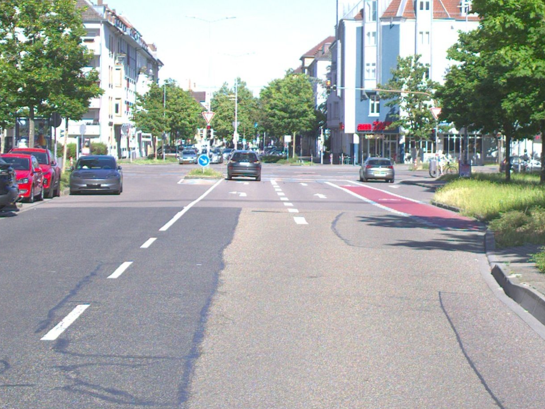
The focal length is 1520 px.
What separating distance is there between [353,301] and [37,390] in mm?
6211

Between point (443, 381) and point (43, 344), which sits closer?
point (443, 381)

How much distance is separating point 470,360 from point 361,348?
85cm

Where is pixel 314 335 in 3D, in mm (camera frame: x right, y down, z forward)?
(351, 1078, 12640)

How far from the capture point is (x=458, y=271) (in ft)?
66.5

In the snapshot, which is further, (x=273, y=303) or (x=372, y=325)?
(x=273, y=303)

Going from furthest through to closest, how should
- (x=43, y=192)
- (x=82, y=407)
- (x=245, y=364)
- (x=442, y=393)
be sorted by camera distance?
1. (x=43, y=192)
2. (x=245, y=364)
3. (x=442, y=393)
4. (x=82, y=407)

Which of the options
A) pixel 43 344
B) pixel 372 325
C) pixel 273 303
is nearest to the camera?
pixel 43 344

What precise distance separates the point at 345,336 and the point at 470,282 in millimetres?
6268

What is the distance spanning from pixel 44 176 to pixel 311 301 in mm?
31027

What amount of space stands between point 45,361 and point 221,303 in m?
4.35

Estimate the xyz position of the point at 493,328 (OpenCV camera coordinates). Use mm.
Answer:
(1976, 1102, 13649)

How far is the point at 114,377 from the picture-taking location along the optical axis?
33.0 ft

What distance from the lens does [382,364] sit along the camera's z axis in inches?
434

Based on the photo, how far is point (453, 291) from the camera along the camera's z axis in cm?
1690

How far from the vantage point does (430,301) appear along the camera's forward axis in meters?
15.7

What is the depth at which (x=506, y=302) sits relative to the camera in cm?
1609

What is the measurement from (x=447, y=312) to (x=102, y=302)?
3.35 m

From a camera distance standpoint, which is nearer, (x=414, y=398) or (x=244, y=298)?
(x=414, y=398)

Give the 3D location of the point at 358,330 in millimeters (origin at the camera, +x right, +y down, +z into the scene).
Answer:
(731, 1069, 13010)

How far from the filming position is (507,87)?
6646cm

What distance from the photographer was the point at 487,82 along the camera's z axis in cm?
6641

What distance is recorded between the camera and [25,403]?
29.6 ft
